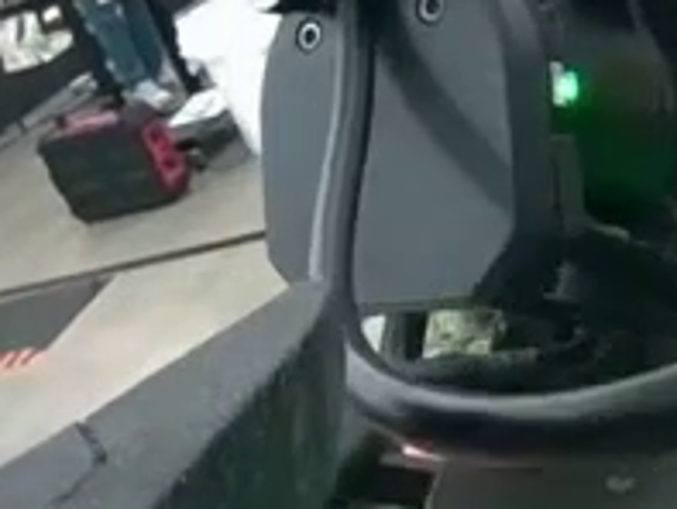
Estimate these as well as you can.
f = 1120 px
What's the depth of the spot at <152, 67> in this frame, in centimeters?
460.2 cm.
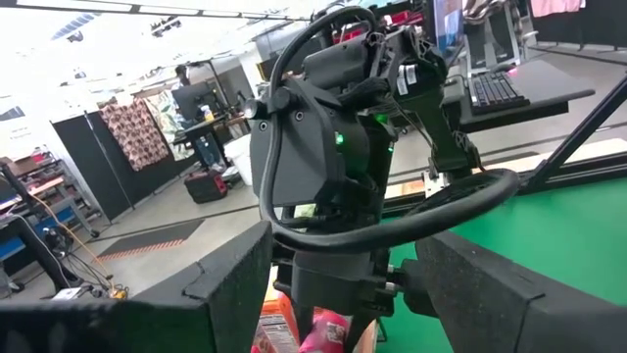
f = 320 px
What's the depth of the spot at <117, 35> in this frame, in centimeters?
501.1 cm.
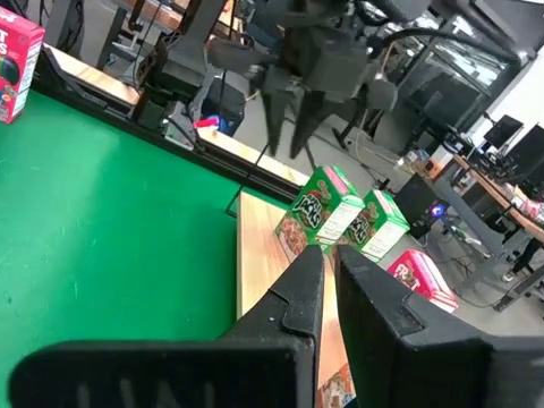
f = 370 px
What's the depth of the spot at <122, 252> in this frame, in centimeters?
42.1 cm.
